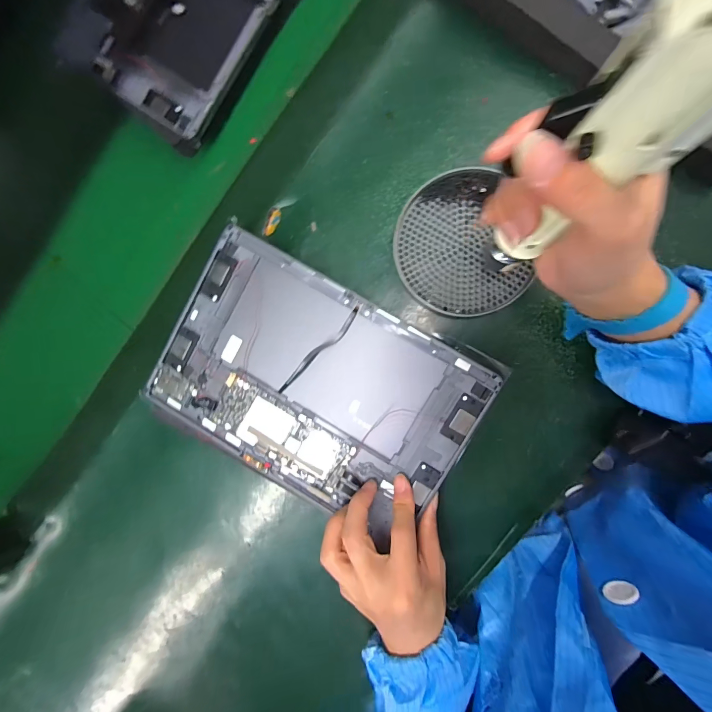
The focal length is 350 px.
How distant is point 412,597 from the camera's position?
0.24 metres

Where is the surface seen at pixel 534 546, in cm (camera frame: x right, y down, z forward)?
(15.7, 16.9, 30.9)

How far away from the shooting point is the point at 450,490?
302mm

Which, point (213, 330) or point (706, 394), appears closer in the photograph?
point (706, 394)

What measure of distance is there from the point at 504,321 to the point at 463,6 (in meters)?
0.26

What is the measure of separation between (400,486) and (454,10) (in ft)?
1.28

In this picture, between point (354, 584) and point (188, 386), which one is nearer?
point (354, 584)

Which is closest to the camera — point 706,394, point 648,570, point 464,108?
point 706,394

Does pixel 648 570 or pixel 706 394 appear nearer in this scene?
pixel 706 394

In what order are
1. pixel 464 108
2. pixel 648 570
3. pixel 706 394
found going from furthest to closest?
pixel 464 108
pixel 648 570
pixel 706 394

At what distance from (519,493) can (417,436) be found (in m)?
0.11

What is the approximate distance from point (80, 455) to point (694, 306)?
20.24 inches

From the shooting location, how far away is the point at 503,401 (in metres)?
0.30

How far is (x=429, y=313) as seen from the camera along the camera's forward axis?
0.30 m

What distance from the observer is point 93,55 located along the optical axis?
1.043 feet

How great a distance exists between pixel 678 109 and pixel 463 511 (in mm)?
285

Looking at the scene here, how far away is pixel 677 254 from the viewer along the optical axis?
10.88 inches

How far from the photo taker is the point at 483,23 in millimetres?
290

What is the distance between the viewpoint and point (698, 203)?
0.896 feet

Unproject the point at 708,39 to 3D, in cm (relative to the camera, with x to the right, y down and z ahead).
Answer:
(9.8, -8.8, 9.9)

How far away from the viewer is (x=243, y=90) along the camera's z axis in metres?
0.32

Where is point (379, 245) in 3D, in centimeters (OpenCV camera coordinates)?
(2.0, -9.6, 30.7)

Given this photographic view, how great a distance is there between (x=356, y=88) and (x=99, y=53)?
0.23 metres
